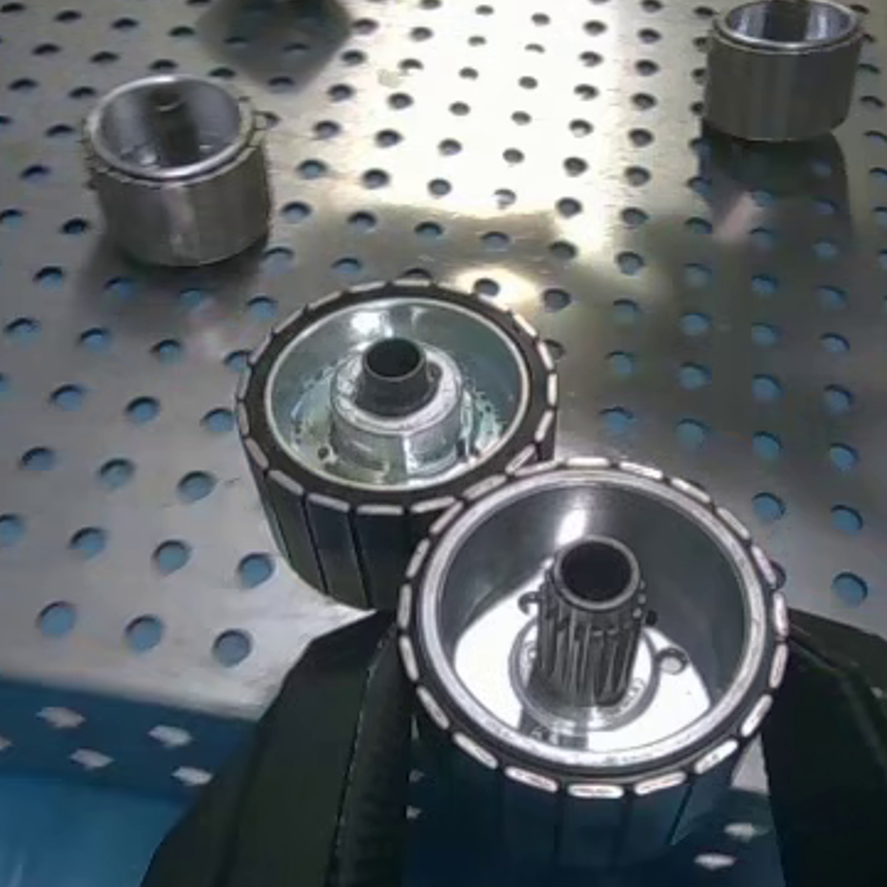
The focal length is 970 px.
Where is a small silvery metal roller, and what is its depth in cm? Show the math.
Location: (176, 166)
Edge pixels: (92, 180), (264, 160)
Apparent size = sqrt((264 - 92)**2 + (180 - 160)**2) = 173 px
Actual size ~ 3.3 cm
Depth = focal length * actual size / apparent size = 970 * 3.3 / 173 = 18.5 cm
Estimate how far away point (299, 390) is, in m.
0.122
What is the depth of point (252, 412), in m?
0.119
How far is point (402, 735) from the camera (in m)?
0.098
